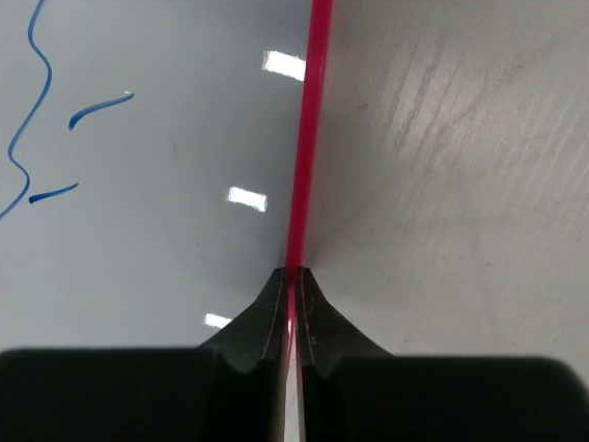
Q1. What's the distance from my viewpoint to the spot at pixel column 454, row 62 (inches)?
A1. 4.8 in

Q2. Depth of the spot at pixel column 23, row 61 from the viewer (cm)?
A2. 13.5 cm

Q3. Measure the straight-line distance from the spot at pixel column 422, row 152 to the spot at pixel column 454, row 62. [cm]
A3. 2.8 cm

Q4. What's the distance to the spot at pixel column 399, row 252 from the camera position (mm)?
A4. 148 mm

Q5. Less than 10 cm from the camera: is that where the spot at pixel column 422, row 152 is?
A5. Nope

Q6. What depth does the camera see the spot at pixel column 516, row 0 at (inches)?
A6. 4.5 in

